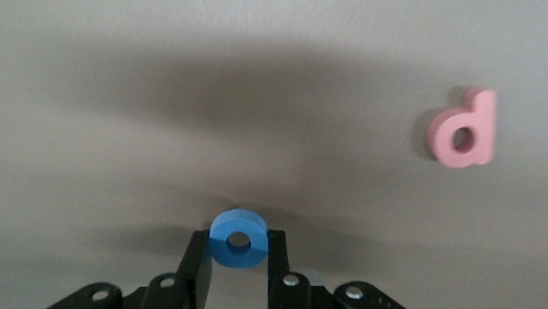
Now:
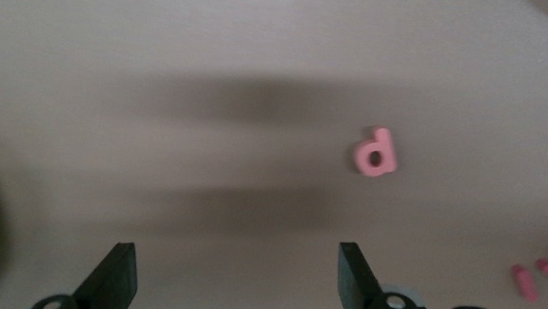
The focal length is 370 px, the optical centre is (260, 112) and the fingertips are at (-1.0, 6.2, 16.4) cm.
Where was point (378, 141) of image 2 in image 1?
[472, 111]
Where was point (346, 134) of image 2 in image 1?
[424, 94]
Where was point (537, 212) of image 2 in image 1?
out of view
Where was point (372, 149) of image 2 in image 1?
[462, 125]
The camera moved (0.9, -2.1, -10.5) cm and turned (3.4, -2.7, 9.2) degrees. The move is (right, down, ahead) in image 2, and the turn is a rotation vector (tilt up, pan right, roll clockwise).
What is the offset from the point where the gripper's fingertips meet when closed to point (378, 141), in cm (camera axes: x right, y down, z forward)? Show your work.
Same point in image 1: (472, 111)
Lens distortion: small
With the camera's turn undone = (472, 111) rotated by (-3.4, 2.7, -9.2) degrees = (494, 97)
Parallax in x = 494 - 378 = 116 px
Pixels from centre = 494 - 260 = 234 px
Depth = (focal length * move right - pixels from centre * move ahead) / parallax = (370 * 0.9 - 234 * (-10.5)) / 116 = (333 - (-2457)) / 116 = 2790 / 116 = 24.1 cm
Right of the camera = (x - centre x) * depth / focal length = (378 - 260) * 24.1 / 370 = 7.7 cm
Down from the camera = (y - centre y) * depth / focal length = (141 - 112) * 24.1 / 370 = 1.9 cm
Offset = (right, down, depth) - fingertips = (7.7, 1.9, 24.1) - (-1.0, 6.2, 16.4) = (8.7, -4.3, 7.7) cm
Between the fingers? no
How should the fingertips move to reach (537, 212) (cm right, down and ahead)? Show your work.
Same point in image 1: out of view, so can't triangulate
Depth by eye ≈ 26.8 cm
Right of the camera ≈ 20.3 cm
Down from the camera ≈ 7.3 cm
Offset = (right, down, depth) - fingertips = (20.3, 7.3, 26.8) - (-1.0, 6.2, 16.4) = (21.3, 1.1, 10.4) cm
Between the fingers? no
